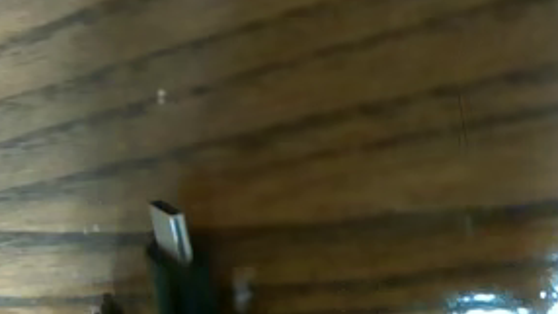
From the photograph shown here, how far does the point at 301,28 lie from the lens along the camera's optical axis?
0.271 ft

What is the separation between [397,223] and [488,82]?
2.3cm

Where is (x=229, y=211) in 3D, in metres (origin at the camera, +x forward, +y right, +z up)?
(0.094, -0.008, -0.008)

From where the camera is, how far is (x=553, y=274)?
0.296ft

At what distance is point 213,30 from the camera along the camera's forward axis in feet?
0.28

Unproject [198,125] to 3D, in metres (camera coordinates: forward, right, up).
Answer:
(0.090, -0.012, 0.004)

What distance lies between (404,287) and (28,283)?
0.200 feet

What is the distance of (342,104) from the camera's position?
0.09 metres

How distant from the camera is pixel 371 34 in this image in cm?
8.2

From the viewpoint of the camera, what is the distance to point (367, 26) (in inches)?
3.21

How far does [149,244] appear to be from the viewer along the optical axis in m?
0.10

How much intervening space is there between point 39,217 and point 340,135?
0.163ft

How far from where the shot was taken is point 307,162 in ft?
0.29

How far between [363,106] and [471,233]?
0.90 inches

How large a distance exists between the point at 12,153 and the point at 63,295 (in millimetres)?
26

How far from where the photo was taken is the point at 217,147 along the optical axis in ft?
0.30

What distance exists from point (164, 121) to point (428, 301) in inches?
1.78

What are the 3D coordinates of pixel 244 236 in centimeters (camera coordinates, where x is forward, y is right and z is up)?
(9.5, -0.5, -1.2)
